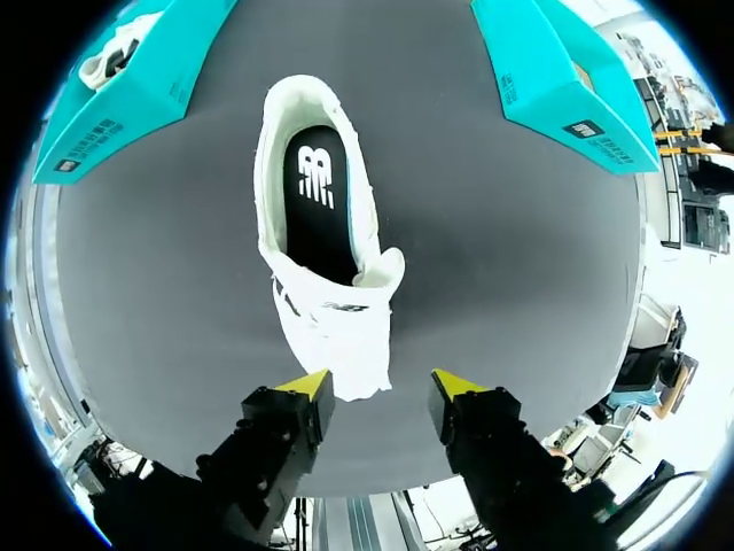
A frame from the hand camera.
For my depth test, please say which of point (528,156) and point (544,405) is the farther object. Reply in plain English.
The farther one is point (544,405).

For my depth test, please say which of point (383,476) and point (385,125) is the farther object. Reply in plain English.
The farther one is point (383,476).

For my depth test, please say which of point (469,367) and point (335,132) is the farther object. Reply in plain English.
The farther one is point (469,367).

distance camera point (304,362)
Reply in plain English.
Roughly 22.7 cm.

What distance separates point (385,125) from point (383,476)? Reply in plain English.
roughly 53.0 cm

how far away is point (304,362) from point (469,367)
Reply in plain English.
About 21.7 cm.

